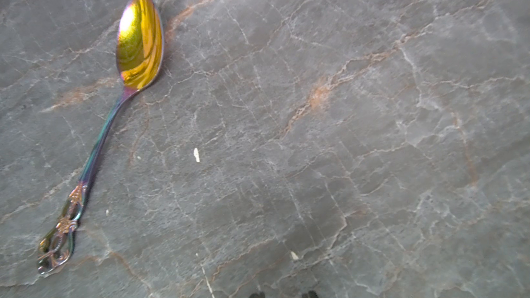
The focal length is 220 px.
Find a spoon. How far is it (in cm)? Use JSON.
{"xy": [141, 34], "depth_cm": 13.5}
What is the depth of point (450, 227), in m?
0.123
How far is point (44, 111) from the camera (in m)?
0.148
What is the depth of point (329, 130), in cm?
13.7
